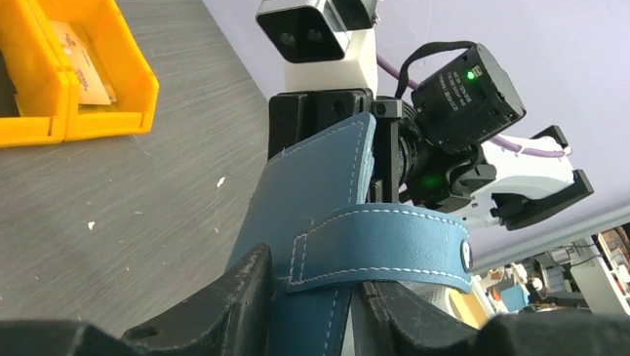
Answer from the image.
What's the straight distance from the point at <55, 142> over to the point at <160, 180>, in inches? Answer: approx. 5.7 inches
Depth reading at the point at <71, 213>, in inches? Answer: approx. 17.8 inches
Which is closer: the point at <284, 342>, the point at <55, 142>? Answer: the point at <284, 342>
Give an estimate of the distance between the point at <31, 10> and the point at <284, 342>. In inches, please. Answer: approx. 18.7 inches
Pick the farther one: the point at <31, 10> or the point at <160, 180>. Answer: the point at <160, 180>
